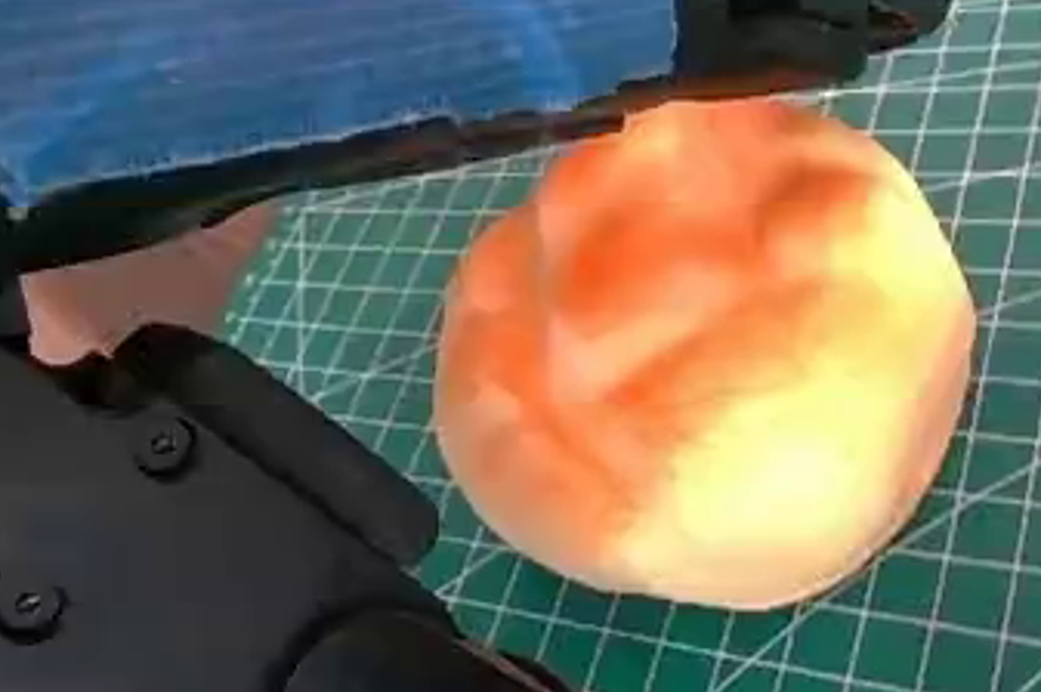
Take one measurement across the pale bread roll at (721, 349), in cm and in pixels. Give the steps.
Physical size ≈ 7.4 cm
Edge pixels: (445, 312), (965, 382)
Size in the image = √((965 − 445)² + (382 − 312)²) = 525 px
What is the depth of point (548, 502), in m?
0.158
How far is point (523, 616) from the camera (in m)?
0.188
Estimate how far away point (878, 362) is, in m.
0.151
